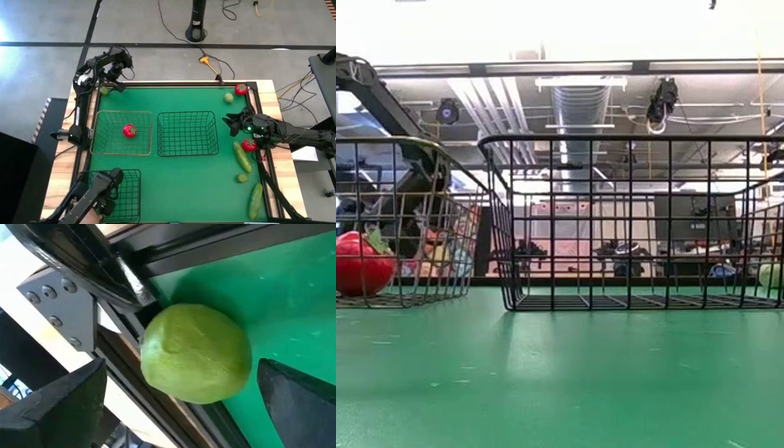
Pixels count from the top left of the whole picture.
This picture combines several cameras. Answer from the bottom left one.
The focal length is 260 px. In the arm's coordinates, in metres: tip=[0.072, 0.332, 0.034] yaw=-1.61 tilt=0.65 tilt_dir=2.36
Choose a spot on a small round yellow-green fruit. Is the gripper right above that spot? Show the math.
Small round yellow-green fruit: pixel (196, 353)
Where the gripper would land: (183, 368)
Gap right in the picture: about 0.004 m
Gap up in the picture: about 0.010 m
Picture right, in the arm's axes = (cos(yaw), sin(yaw)) = (cos(-1.61), sin(-1.61)) = (-0.039, -0.999)
Picture up, in the arm's axes = (-sin(yaw), cos(yaw)) = (0.999, -0.039)
Move = gap right * picture right + gap up * picture up = 0.004 * (-0.039, -0.999) + 0.010 * (0.999, -0.039) = (0.010, -0.004) m
New position = tip + move = (0.072, 0.332) + (0.010, -0.004) = (0.082, 0.328) m
Distance to move = sqrt(0.010^2 + (-0.004)^2) = 0.011 m
Lined up (within 0.02 m)? 0.011 < 0.02, so yes
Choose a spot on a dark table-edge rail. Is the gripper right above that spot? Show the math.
Dark table-edge rail: pixel (173, 256)
Where the gripper would land: (183, 368)
Gap right in the picture: about -0.015 m
Gap up in the picture: about 0.041 m
Picture right, in the arm's axes = (cos(yaw), sin(yaw)) = (cos(-1.61), sin(-1.61)) = (-0.039, -0.999)
Picture up, in the arm's axes = (-sin(yaw), cos(yaw)) = (0.999, -0.039)
Move = gap right * picture right + gap up * picture up = -0.015 * (-0.039, -0.999) + 0.041 * (0.999, -0.039) = (0.042, 0.013) m
New position = tip + move = (0.072, 0.332) + (0.042, 0.013) = (0.114, 0.345) m
Distance to move = sqrt(0.042^2 + 0.013^2) = 0.044 m
Lined up (within 0.02 m)? 0.044 >= 0.02, so no
